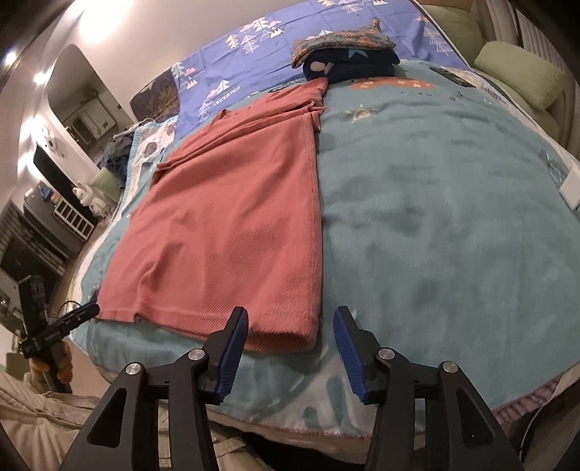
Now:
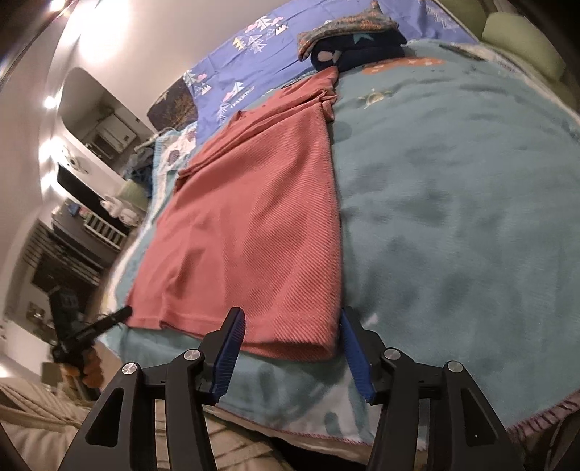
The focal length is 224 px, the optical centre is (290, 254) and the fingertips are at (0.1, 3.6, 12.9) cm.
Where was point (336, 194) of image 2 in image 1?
[319, 200]
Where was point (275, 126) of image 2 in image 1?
[262, 131]
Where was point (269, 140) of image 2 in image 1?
[256, 143]
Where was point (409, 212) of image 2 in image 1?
[387, 222]
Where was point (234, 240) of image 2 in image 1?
[215, 237]
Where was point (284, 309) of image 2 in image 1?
[266, 303]
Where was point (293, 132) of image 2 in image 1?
[280, 138]
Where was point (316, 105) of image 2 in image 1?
[306, 115]
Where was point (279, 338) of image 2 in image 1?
[260, 331]
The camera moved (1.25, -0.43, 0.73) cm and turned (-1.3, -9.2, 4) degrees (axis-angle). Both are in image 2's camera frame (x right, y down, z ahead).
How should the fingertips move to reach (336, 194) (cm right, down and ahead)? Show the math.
In image 1: (319, 200)
Lens distortion: too large to triangulate
Depth by eye ≈ 15.2 cm
Right of the camera ≈ 3.2 cm
Down from the camera ≈ -4.3 cm
Offset = (right, down, depth) - fingertips = (3.2, -4.3, 15.2) - (0.1, 3.6, 12.9) = (3.1, -7.9, 2.3) cm
Between the fingers? no
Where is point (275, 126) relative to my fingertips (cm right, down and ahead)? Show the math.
In image 1: (262, 131)
Lens distortion: too large to triangulate
Depth by eye ≈ 21.6 cm
Right of the camera ≈ -1.7 cm
Down from the camera ≈ -14.0 cm
Offset = (right, down, depth) - fingertips = (-1.7, -14.0, 21.6) - (0.1, 3.6, 12.9) = (-1.8, -17.6, 8.7) cm
Between the fingers? no
